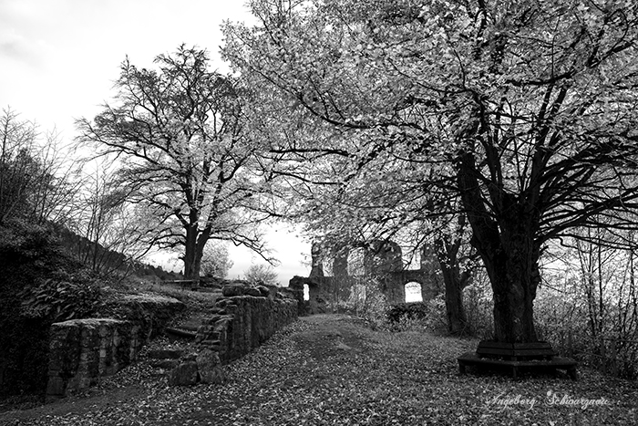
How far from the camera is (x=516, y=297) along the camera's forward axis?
763cm

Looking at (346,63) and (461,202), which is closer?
(346,63)

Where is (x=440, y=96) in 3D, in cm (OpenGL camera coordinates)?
(182, 174, -639)

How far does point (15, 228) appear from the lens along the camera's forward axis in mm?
10047

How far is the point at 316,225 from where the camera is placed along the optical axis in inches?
373

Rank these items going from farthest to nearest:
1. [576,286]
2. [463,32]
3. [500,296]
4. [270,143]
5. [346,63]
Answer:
[270,143], [576,286], [500,296], [346,63], [463,32]

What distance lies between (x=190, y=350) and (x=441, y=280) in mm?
14093

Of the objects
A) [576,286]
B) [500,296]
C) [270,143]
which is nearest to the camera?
[500,296]

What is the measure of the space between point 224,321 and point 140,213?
12355 mm

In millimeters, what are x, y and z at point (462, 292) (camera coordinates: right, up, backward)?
(4939, -2728, -14727)

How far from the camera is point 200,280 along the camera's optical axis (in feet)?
60.0

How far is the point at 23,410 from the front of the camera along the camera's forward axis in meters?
6.52

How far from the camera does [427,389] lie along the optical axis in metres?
6.32

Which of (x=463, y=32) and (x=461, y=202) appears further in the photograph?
(x=461, y=202)

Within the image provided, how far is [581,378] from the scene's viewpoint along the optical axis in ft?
24.9

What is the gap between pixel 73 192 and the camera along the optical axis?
1273 centimetres

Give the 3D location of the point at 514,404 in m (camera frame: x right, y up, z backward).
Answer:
(2.43, -2.38, -5.31)

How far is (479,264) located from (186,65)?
1446 cm

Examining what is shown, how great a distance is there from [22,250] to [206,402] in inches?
241

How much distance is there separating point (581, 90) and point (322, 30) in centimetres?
526

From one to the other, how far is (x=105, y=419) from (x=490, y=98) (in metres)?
6.92

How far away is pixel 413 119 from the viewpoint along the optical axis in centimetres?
865

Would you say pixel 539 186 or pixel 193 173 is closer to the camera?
pixel 539 186
